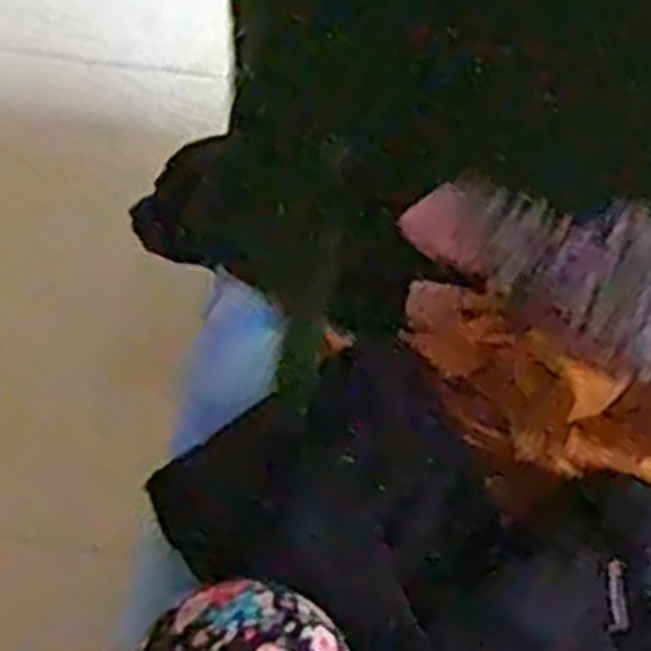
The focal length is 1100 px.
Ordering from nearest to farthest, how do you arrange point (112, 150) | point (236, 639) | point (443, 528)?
point (236, 639)
point (443, 528)
point (112, 150)

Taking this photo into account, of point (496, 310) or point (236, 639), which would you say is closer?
point (236, 639)

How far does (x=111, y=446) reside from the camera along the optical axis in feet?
5.226

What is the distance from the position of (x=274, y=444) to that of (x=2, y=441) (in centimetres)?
93.5

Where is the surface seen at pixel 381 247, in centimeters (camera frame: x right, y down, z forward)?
(4.1, -5.7, 80.6)

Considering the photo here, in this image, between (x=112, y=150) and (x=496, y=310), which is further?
(x=112, y=150)

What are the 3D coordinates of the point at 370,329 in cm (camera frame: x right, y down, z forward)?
(3.3, 0.3, 79.4)

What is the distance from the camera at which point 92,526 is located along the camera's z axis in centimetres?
153.5

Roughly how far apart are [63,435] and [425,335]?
3.096ft

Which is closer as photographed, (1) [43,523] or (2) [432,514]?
(2) [432,514]

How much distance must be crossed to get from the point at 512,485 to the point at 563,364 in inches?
3.61

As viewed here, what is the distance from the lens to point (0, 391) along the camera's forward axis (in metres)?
1.615

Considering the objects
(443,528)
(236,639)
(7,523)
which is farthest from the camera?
(7,523)

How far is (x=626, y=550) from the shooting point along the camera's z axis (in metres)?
0.722

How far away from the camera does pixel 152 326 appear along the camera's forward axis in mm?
1650

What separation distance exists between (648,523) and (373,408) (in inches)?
8.06

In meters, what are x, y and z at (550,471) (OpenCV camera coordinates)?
(0.155, 0.101, 0.745)

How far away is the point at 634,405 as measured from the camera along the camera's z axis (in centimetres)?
73.2

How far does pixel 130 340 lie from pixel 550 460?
1.003 metres

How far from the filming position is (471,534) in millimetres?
740

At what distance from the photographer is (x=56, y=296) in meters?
1.674

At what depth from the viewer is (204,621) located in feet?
1.889

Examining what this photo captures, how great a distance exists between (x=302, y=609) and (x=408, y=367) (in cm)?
24.5
